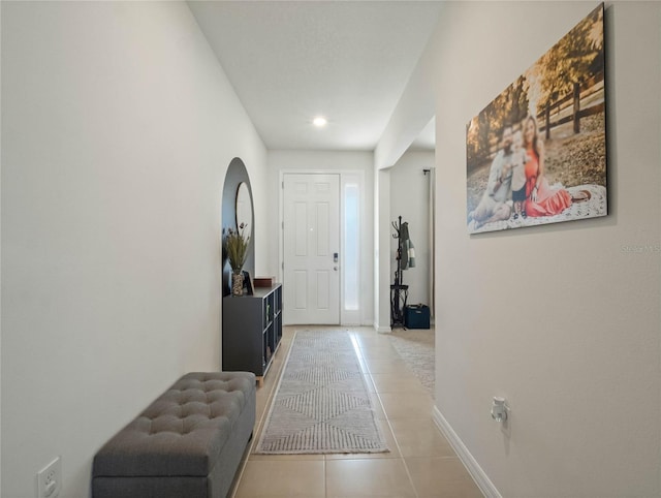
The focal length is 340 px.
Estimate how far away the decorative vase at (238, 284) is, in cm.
307.2
